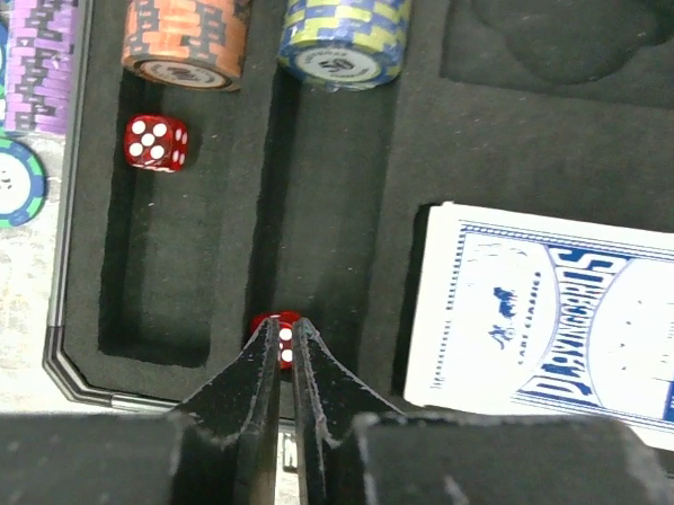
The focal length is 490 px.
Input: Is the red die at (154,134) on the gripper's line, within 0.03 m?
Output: No.
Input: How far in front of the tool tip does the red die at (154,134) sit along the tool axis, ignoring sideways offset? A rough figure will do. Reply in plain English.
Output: Looks like 0.06 m.
